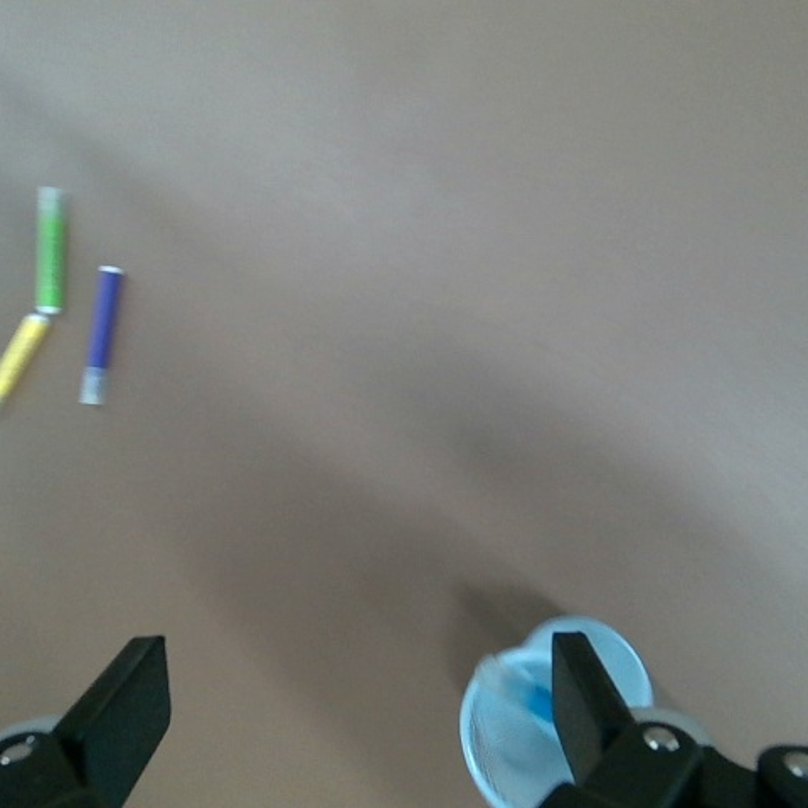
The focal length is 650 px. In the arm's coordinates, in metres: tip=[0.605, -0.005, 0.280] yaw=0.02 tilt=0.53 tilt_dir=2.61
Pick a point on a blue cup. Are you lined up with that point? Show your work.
Blue cup: pixel (534, 726)
Going straight down, the gripper lands at: (582, 556)
Gap right in the picture: about -0.029 m
Gap up in the picture: about -0.099 m
Picture right, in the arm's axes = (cos(yaw), sin(yaw)) = (cos(0.02), sin(0.02)) = (1.000, 0.020)
Picture up, in the arm's axes = (-sin(yaw), cos(yaw)) = (-0.020, 1.000)
Move = gap right * picture right + gap up * picture up = -0.029 * (1.000, 0.020) + (-0.099) * (-0.020, 1.000) = (-0.027, -0.100) m
Goal = tip + move = (0.605, -0.005) + (-0.027, -0.100) = (0.578, -0.105) m
Length of the move = sqrt((-0.027)^2 + (-0.100)^2) = 0.104 m
Lined up (within 0.02 m)? 0.104 >= 0.02, so no
